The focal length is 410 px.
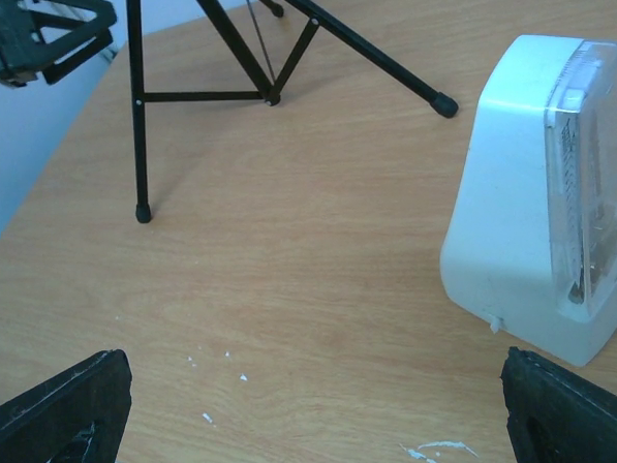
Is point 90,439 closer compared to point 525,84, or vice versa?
point 90,439

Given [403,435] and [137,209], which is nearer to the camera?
[403,435]

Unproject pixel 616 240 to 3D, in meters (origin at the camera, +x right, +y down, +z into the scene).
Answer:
(0.161, 0.005, 0.208)

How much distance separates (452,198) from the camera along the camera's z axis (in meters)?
0.36

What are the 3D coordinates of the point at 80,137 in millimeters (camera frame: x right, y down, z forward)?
(-409, -168, 725)

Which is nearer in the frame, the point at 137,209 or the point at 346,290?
the point at 346,290

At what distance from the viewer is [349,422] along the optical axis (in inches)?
11.92

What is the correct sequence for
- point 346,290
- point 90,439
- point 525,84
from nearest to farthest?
point 90,439 < point 525,84 < point 346,290

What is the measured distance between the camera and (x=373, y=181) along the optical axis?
403mm

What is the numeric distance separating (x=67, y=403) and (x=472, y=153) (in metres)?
0.16

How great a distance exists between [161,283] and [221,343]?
0.12 metres

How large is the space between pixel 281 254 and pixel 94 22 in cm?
25.1

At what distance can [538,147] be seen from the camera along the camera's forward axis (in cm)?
14.9

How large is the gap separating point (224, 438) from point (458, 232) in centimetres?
25.7

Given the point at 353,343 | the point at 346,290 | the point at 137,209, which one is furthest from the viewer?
the point at 137,209

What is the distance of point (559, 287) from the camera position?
20.5 centimetres

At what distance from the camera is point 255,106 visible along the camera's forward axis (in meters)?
0.55

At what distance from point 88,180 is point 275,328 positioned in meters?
0.45

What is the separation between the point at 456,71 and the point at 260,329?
1.093 feet

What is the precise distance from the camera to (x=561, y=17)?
40.4cm

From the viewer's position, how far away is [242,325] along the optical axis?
385 mm

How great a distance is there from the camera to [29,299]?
550mm

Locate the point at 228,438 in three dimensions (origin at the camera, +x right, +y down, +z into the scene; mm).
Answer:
(-66, 172, 336)
